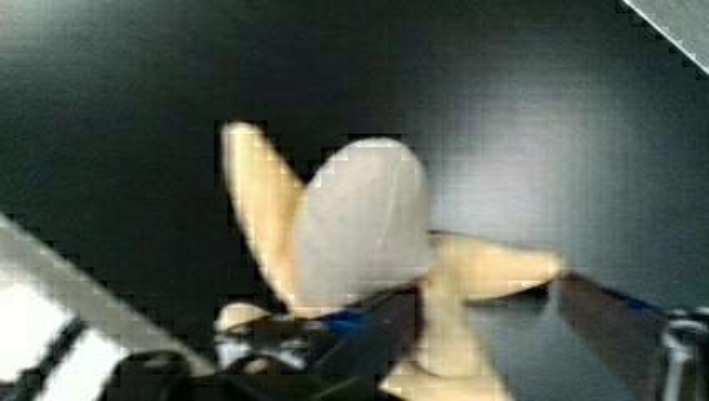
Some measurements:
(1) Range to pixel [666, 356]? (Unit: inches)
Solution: Close to 4.7 in.
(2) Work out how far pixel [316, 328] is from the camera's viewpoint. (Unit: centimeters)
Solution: Somewhere near 11.4 cm.
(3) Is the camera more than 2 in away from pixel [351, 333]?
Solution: yes
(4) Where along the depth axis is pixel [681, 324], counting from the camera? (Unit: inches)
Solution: Pixel [681, 324] sits about 4.8 in away.
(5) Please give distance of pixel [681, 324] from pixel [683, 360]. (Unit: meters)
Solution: That's roughly 0.010 m.
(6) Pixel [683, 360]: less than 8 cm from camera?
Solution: no
